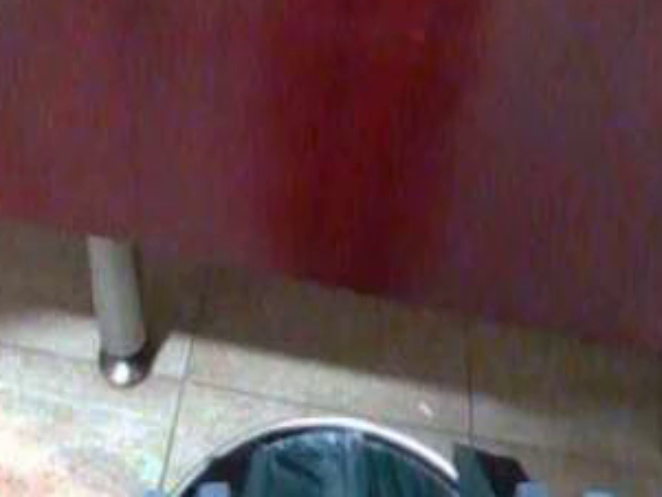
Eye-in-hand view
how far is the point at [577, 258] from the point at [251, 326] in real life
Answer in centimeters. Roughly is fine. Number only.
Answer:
39
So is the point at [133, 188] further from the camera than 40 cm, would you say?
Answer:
Yes
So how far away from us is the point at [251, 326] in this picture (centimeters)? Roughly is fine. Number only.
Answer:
80
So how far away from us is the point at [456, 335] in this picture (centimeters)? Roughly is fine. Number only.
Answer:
83
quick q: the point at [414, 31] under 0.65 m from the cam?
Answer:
Yes
